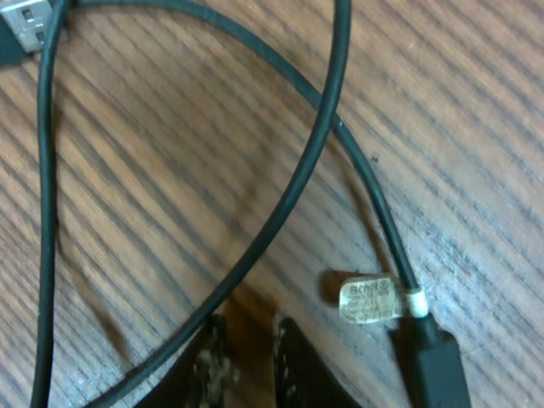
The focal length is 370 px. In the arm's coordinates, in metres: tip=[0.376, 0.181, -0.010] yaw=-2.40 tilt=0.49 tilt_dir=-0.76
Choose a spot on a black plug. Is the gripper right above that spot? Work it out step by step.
Black plug: at (426, 346)
Going straight down, the gripper lands at: (251, 330)
Error right in the picture ≈ 0.045 m
Error up in the picture ≈ -0.002 m
Picture right, in the arm's axes = (cos(yaw), sin(yaw)) = (cos(-2.40), sin(-2.40)) = (-0.737, -0.675)
Picture up, in the arm's axes = (-sin(yaw), cos(yaw)) = (0.675, -0.737)
Move = error right × picture right + error up × picture up = 0.045 × (-0.737, -0.675) + (-0.002) × (0.675, -0.737) = (-0.035, -0.029) m
New position = tip + move = (0.376, 0.181) + (-0.035, -0.029) = (0.341, 0.152) m
Length of the move = √((-0.035)² + (-0.029)²) = 0.045 m
Lined up (within 0.02 m)? 0.045 ≥ 0.02, so no
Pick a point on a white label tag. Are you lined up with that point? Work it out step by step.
White label tag: at (371, 302)
Going straight down, the gripper lands at: (251, 330)
Error right in the picture ≈ 0.031 m
Error up in the picture ≈ 0.009 m
Picture right, in the arm's axes = (cos(yaw), sin(yaw)) = (cos(-2.40), sin(-2.40)) = (-0.737, -0.675)
Picture up, in the arm's axes = (-sin(yaw), cos(yaw)) = (0.675, -0.737)
Move = error right × picture right + error up × picture up = 0.031 × (-0.737, -0.675) + 0.009 × (0.675, -0.737) = (-0.017, -0.028) m
New position = tip + move = (0.376, 0.181) + (-0.017, -0.028) = (0.359, 0.153) m
Length of the move = √((-0.017)² + (-0.028)²) = 0.033 m
Lined up (within 0.02 m)? 0.033 ≥ 0.02, so no
